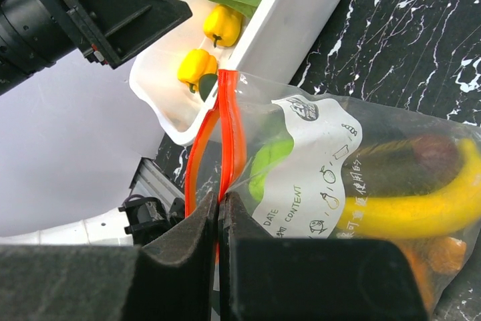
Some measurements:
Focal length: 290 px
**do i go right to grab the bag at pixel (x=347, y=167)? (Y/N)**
Y.

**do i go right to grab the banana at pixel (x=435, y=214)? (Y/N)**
Y.

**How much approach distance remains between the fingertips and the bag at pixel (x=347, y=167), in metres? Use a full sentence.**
The forward offset of the bag at pixel (x=347, y=167) from the gripper's fingertips along the gripper's pointing direction is 0.032 metres.

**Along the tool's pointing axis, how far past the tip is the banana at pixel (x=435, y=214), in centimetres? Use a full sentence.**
The axial distance from the jaws to the banana at pixel (x=435, y=214) is 2.6 centimetres.

